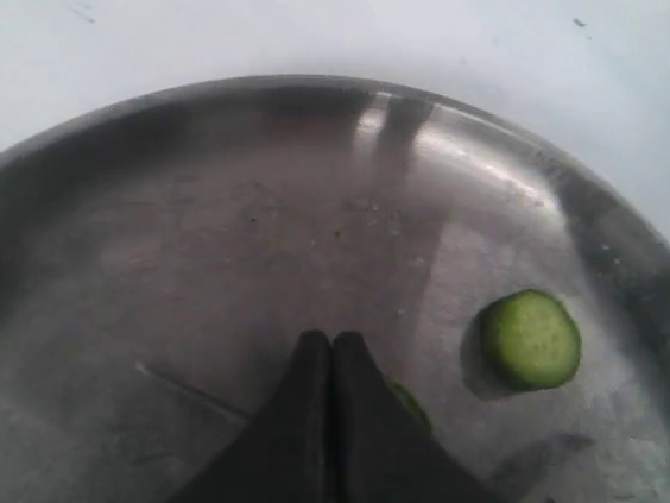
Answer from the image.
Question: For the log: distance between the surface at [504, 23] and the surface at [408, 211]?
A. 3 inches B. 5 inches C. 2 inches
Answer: A. 3 inches

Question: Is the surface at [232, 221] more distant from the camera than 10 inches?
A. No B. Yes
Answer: A. No

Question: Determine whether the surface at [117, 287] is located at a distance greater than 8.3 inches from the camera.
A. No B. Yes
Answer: A. No

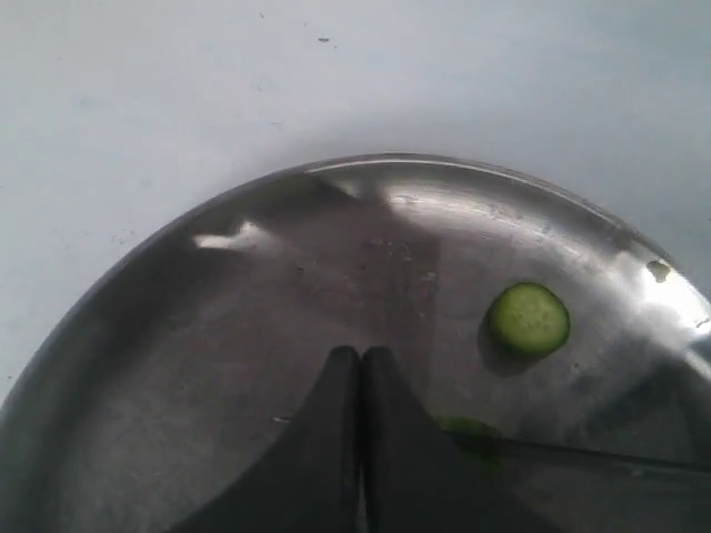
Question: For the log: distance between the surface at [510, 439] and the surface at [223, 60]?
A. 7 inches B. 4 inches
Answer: A. 7 inches

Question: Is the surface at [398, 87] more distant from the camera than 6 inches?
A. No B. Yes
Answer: B. Yes

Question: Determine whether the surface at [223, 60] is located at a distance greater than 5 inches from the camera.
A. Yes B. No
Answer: A. Yes

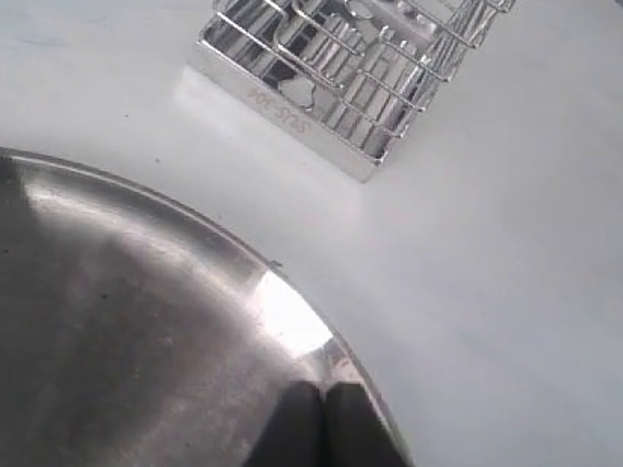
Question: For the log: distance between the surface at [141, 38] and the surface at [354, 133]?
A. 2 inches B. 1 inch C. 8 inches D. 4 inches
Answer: D. 4 inches

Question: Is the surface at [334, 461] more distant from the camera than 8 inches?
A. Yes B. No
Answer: B. No

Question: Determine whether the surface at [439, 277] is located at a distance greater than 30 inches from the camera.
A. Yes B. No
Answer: B. No

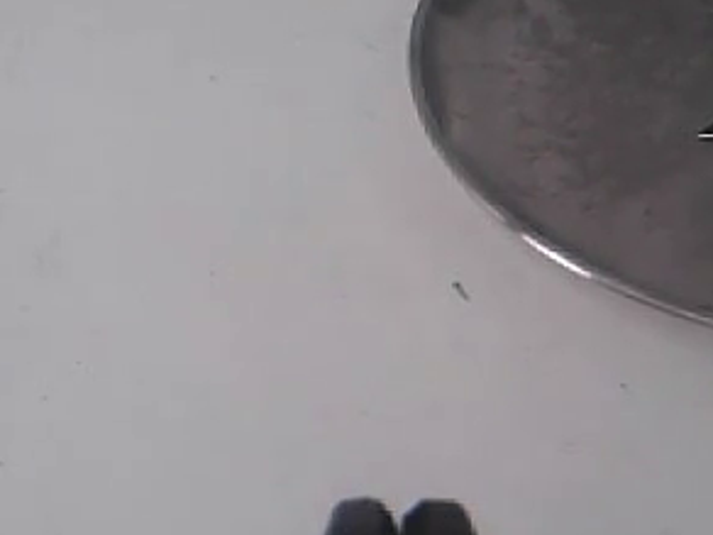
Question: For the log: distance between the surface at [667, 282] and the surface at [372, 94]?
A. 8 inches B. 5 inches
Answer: B. 5 inches

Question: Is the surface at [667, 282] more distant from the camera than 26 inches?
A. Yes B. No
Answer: B. No

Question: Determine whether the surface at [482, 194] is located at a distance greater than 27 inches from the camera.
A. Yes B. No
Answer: B. No

